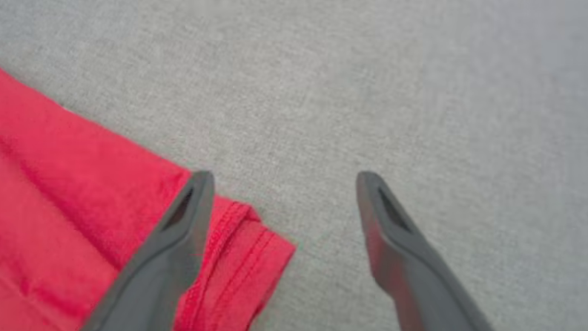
Could you estimate how far the spot at <193, 38> is from the camera?
Approximately 24.1 centimeters
Is the spot at <555, 208> less than 9.9 centimeters away from where the picture was taken? True or false?
False
Depth estimate for the spot at <438, 168>, please.
Approximately 22.8 centimeters
In terms of distance to the camera, which is greater: the spot at <207, 76> or the spot at <299, 316>?
The spot at <207, 76>
Estimate the true distance between the spot at <5, 203> and the spot at <438, 168>.
Approximately 24.6 centimeters
depth of the spot at <147, 146>
Approximately 21.0 centimeters
